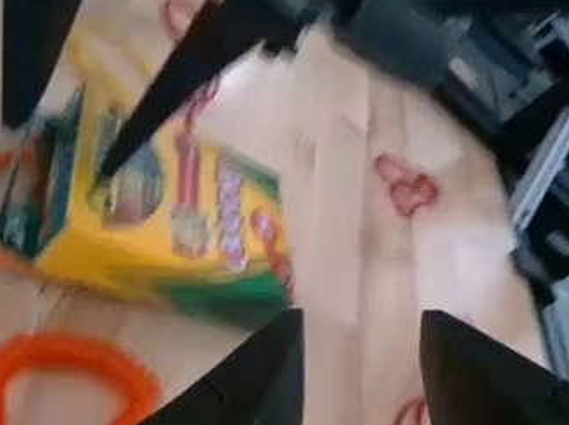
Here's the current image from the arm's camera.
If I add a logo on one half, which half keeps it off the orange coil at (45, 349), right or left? right
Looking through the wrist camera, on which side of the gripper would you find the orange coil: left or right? left
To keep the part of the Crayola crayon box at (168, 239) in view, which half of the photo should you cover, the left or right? right
